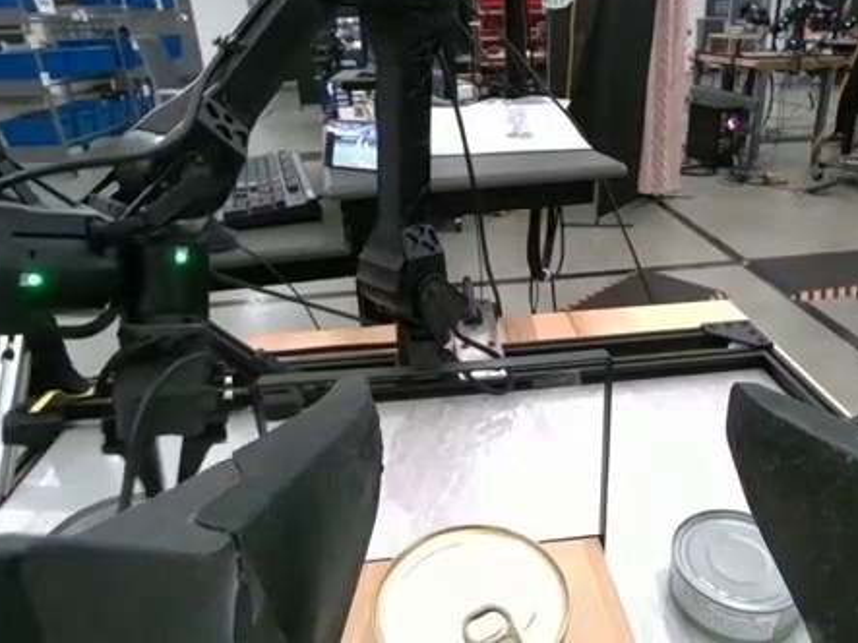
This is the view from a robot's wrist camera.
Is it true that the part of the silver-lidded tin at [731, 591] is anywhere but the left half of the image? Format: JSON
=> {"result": "yes"}
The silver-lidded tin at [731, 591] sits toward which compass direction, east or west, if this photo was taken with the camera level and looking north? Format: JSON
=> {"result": "east"}
